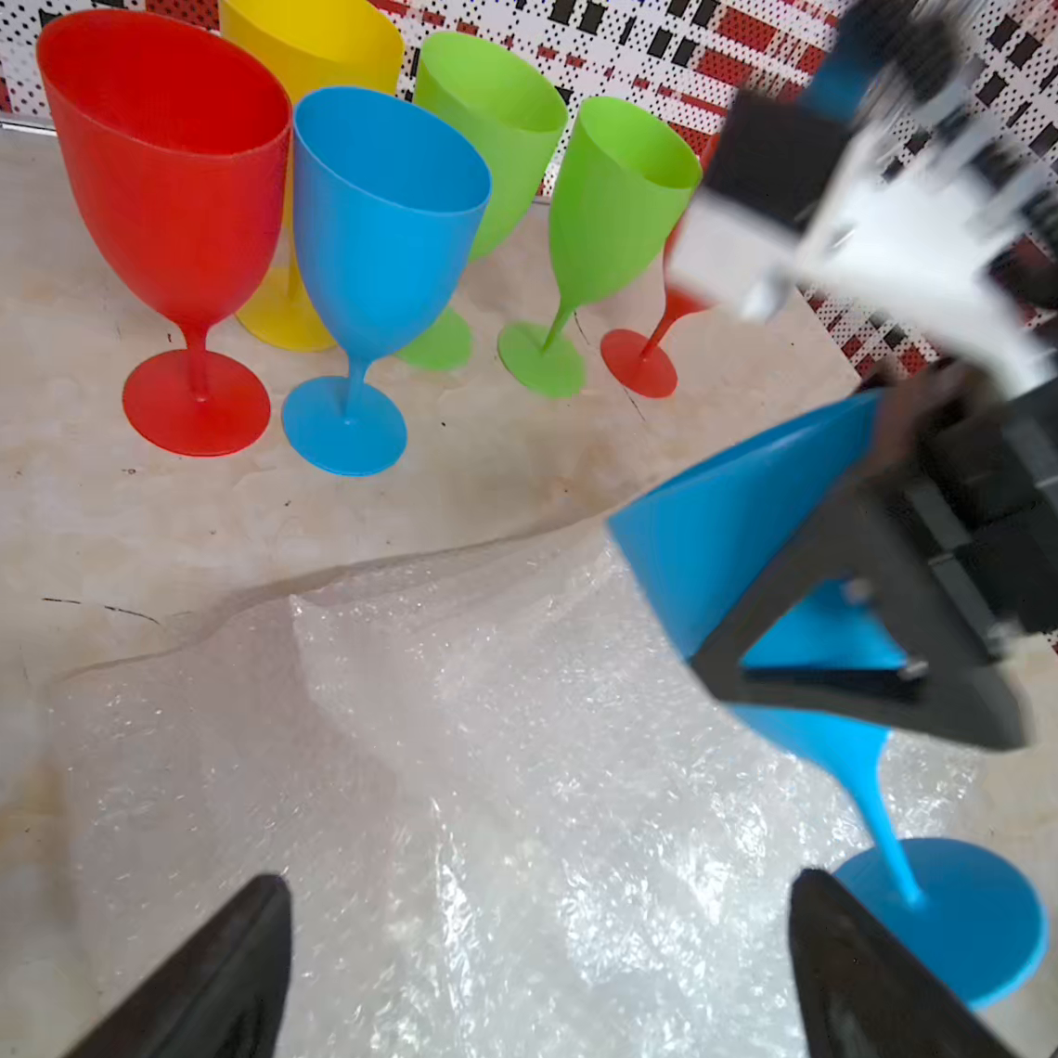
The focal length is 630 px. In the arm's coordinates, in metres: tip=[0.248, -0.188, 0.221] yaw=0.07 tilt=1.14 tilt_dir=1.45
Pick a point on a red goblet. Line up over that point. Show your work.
Red goblet: pixel (171, 113)
Where the gripper would land: (340, 987)
Offset right in the picture ~ -0.143 m
Offset up in the picture ~ 0.282 m
Picture right, in the arm's axes = (cos(yaw), sin(yaw)) = (cos(0.07), sin(0.07)) = (0.998, 0.070)
Picture up, in the arm's axes = (-sin(yaw), cos(yaw)) = (-0.070, 0.998)
Move = offset right * picture right + offset up * picture up = -0.143 * (0.998, 0.070) + 0.282 * (-0.070, 0.998) = (-0.162, 0.271) m
Target = tip + move = (0.248, -0.188) + (-0.162, 0.271) = (0.086, 0.083) m
Distance to move = sqrt((-0.162)**2 + 0.271**2) = 0.316 m
Already lined up (within 0.02 m)? 0.316 >= 0.02, so no
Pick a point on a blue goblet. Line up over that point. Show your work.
Blue goblet: pixel (388, 175)
Where the gripper would land: (340, 987)
Offset right in the picture ~ -0.054 m (measured in the arm's xy plane; from this camera angle, the point appears right of the landing spot)
Offset up in the picture ~ 0.307 m
Picture right, in the arm's axes = (cos(yaw), sin(yaw)) = (cos(0.07), sin(0.07)) = (0.998, 0.070)
Picture up, in the arm's axes = (-sin(yaw), cos(yaw)) = (-0.070, 0.998)
Move = offset right * picture right + offset up * picture up = -0.054 * (0.998, 0.070) + 0.307 * (-0.070, 0.998) = (-0.075, 0.303) m
Target = tip + move = (0.248, -0.188) + (-0.075, 0.303) = (0.173, 0.115) m
Distance to move = sqrt((-0.075)**2 + 0.303**2) = 0.312 m
Already lined up (within 0.02 m)? 0.312 >= 0.02, so no
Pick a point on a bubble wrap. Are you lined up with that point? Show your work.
Bubble wrap: pixel (604, 875)
Where the gripper would land: (340, 987)
Offset right in the picture ~ 0.116 m
Offset up in the picture ~ 0.045 m
Picture right, in the arm's axes = (cos(yaw), sin(yaw)) = (cos(0.07), sin(0.07)) = (0.998, 0.070)
Picture up, in the arm's axes = (-sin(yaw), cos(yaw)) = (-0.070, 0.998)
Move = offset right * picture right + offset up * picture up = 0.116 * (0.998, 0.070) + 0.045 * (-0.070, 0.998) = (0.113, 0.053) m
Target = tip + move = (0.248, -0.188) + (0.113, 0.053) = (0.361, -0.135) m
Distance to move = sqrt(0.113**2 + 0.053**2) = 0.125 m
Lined up (within 0.02 m)? 0.125 >= 0.02, so no
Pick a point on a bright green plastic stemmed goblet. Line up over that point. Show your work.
Bright green plastic stemmed goblet: pixel (629, 175)
Where the gripper would land: (340, 987)
Offset right in the picture ~ 0.069 m
Offset up in the picture ~ 0.347 m
Picture right, in the arm's axes = (cos(yaw), sin(yaw)) = (cos(0.07), sin(0.07)) = (0.998, 0.070)
Picture up, in the arm's axes = (-sin(yaw), cos(yaw)) = (-0.070, 0.998)
Move = offset right * picture right + offset up * picture up = 0.069 * (0.998, 0.070) + 0.347 * (-0.070, 0.998) = (0.045, 0.351) m
Target = tip + move = (0.248, -0.188) + (0.045, 0.351) = (0.293, 0.163) m
Distance to move = sqrt(0.045**2 + 0.351**2) = 0.354 m
Already lined up (within 0.02 m)? 0.354 >= 0.02, so no
